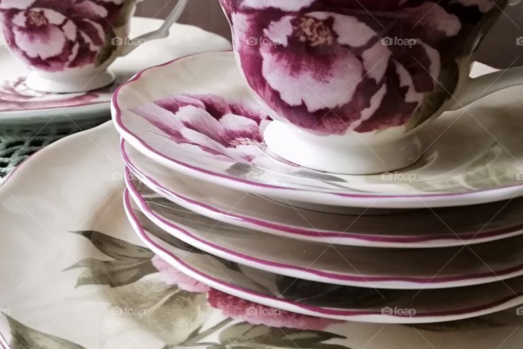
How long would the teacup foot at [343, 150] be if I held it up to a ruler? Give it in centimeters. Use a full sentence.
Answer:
Physically, the teacup foot at [343, 150] is about 5.1 cm in length.
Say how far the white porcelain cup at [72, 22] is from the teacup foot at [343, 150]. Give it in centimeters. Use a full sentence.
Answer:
Between the white porcelain cup at [72, 22] and the teacup foot at [343, 150], the distance is 19.9 cm.
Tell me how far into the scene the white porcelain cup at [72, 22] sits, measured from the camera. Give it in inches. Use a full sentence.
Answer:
The distance between the lens and the white porcelain cup at [72, 22] is 18.0 in.
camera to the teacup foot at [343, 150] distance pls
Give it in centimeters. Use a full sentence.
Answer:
The teacup foot at [343, 150] is at a depth of 30.8 cm.
